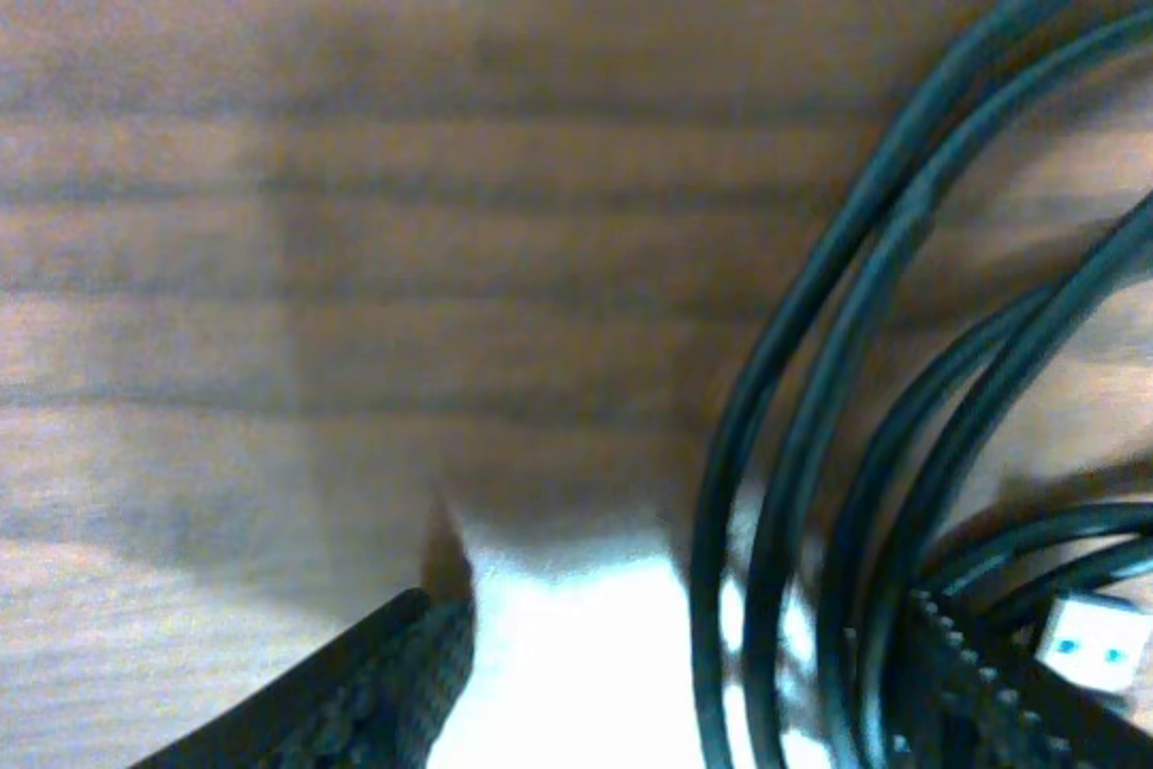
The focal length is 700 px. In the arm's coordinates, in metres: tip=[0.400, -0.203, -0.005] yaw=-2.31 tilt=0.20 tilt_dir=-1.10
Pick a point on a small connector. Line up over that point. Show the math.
Small connector: at (1098, 629)
Going straight down, the gripper lands at: (665, 618)
Offset right in the picture ≈ 0.060 m
Offset up in the picture ≈ 0.001 m
Picture right, in the arm's axes = (cos(yaw), sin(yaw)) = (cos(-2.31), sin(-2.31)) = (-0.674, -0.739)
Picture up, in the arm's axes = (-sin(yaw), cos(yaw)) = (0.739, -0.674)
Move = offset right × picture right + offset up × picture up = 0.060 × (-0.674, -0.739) + 0.001 × (0.739, -0.674) = (-0.040, -0.045) m
New position = tip + move = (0.400, -0.203) + (-0.040, -0.045) = (0.360, -0.248) m
Length of the move = √((-0.040)² + (-0.045)²) = 0.060 m
Lined up to begin with (within 0.02 m)? 0.060 ≥ 0.02, so no
